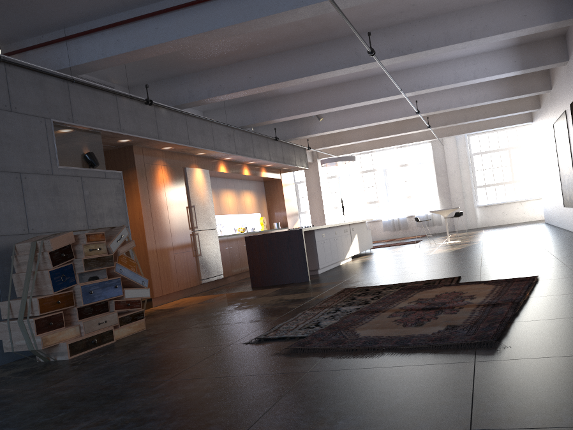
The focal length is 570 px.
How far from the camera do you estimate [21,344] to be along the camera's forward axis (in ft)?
18.4

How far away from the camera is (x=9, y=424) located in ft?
11.9

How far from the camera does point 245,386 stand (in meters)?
3.69

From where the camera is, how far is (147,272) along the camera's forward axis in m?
9.52

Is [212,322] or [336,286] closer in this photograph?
[212,322]

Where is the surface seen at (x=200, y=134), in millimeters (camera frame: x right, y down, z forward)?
(-1622, -1504, 10799)

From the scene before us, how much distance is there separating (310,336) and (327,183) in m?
19.7

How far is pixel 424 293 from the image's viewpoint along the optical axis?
20.9ft

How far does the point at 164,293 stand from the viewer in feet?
32.1

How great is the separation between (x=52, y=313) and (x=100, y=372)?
1290mm

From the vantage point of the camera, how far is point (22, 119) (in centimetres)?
671

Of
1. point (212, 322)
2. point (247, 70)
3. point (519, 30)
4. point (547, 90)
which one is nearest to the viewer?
point (212, 322)

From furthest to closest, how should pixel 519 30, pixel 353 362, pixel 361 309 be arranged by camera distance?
pixel 519 30, pixel 361 309, pixel 353 362

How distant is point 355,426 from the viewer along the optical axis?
2660mm

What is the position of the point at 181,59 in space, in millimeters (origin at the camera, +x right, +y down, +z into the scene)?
(-1708, -2532, 9415)

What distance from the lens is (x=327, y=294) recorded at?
7.90m

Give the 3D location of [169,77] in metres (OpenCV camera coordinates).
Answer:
(-2.09, -2.46, 10.32)

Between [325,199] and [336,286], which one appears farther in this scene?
[325,199]

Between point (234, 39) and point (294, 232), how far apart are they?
347 centimetres

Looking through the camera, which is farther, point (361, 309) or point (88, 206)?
point (88, 206)

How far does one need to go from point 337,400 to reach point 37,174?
16.8ft

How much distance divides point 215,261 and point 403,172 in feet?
44.4

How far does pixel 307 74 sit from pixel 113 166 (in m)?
3.60
